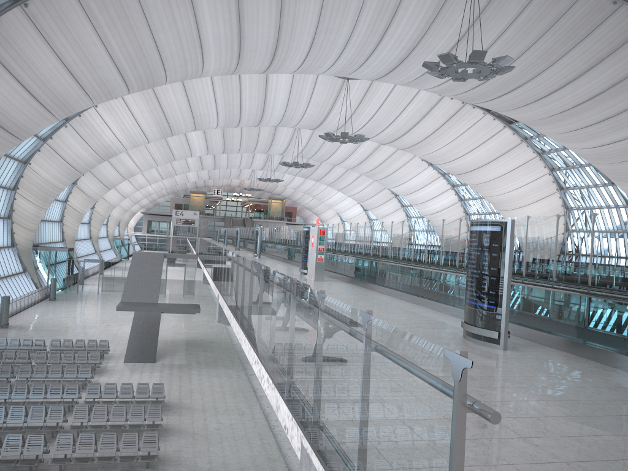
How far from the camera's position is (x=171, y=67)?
29.0m

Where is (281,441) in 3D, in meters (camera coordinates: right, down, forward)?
(-1.04, 6.54, 17.24)

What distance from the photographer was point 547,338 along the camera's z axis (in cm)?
837

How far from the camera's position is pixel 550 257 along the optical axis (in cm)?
1090

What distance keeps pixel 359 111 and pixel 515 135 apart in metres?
13.9

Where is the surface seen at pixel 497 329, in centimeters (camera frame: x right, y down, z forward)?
(264, 136, 785)

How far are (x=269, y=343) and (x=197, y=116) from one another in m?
42.4

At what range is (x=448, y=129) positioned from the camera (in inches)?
1911

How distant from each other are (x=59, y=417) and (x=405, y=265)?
11.2 meters

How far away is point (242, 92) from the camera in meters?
43.6

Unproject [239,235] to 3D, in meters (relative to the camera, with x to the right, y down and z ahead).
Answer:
(-6.20, -0.03, 45.27)

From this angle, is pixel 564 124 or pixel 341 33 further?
pixel 564 124

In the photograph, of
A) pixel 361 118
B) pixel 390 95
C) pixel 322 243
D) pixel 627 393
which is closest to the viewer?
pixel 627 393

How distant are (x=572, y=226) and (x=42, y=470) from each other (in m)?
13.9

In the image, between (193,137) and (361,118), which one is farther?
(193,137)

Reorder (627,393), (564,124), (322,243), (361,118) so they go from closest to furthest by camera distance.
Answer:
(627,393)
(322,243)
(564,124)
(361,118)

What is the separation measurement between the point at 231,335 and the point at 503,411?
101ft

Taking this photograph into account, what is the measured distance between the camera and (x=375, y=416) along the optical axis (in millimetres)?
2618

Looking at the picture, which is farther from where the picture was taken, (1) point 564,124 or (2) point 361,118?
(2) point 361,118

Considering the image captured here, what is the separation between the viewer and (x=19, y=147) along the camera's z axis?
37.7m

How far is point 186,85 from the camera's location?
41.6 meters

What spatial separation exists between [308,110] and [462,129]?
45.0 feet

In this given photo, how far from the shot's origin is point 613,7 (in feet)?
88.9
